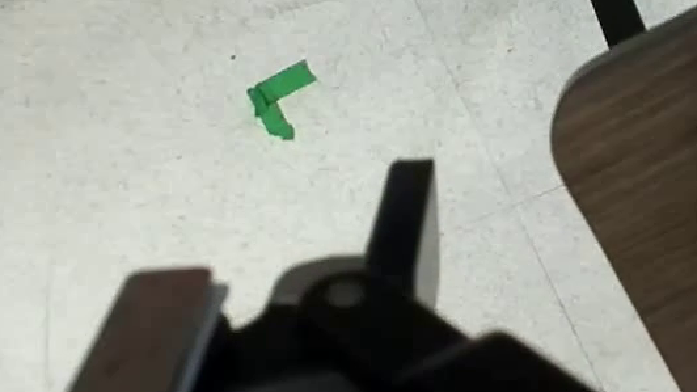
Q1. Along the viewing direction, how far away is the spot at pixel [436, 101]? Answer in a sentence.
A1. I'd say 95.9 centimeters.

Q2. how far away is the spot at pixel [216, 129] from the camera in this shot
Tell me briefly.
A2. Depth: 104.0 centimeters.

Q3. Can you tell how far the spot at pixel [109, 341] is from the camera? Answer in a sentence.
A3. I'd say 11.3 centimeters.

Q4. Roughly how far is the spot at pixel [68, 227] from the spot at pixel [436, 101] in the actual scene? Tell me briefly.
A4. About 43.5 centimeters apart.

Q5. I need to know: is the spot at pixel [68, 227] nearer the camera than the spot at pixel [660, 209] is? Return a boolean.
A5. False

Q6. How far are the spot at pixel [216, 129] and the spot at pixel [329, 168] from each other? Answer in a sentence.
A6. It's about 12.4 centimeters.

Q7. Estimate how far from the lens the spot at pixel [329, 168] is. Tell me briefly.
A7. Around 101.9 centimeters.

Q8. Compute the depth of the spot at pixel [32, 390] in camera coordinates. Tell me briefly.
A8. Close to 121.4 centimeters.

